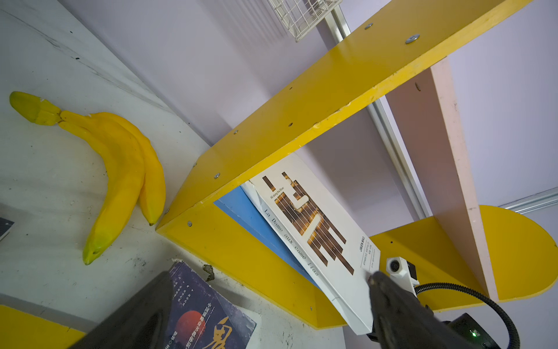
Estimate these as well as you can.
Say whether the point at 214,33 sits closer to the lens than the point at 151,242 does.

no

Please tell me whether the point at 426,87 or the point at 107,92 is farther from the camera.

The farther one is the point at 107,92.

Would the point at 110,269 be more than 20 centimetres from the camera in this shot?

yes

camera to the point at 416,308 distance pls
(Unit: centimetres)

The point at 416,308 sits about 7.1 centimetres away.

distance camera the point at 283,132
(Unit: centimetres)

23.1 centimetres.

